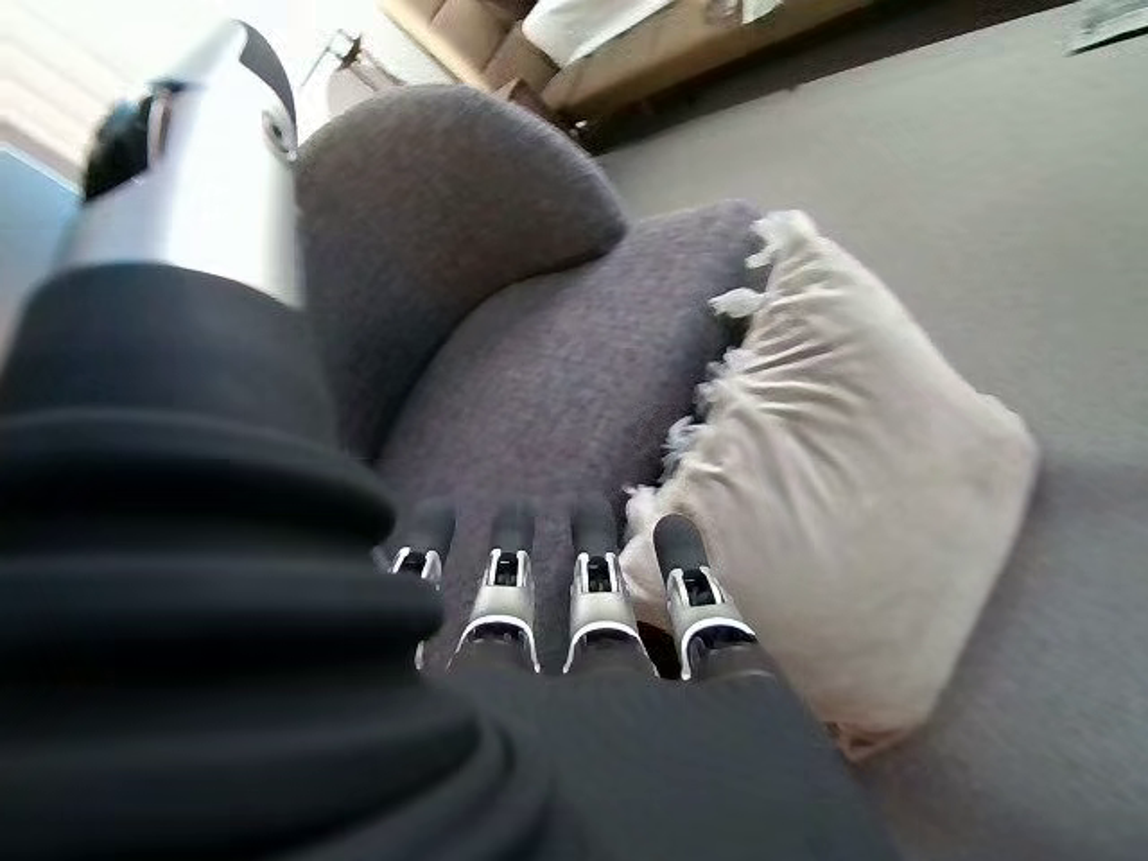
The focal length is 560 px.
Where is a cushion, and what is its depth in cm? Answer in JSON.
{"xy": [854, 485], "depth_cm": 48.6}
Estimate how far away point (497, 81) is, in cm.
226.8
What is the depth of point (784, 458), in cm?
49.0
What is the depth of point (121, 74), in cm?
156.9
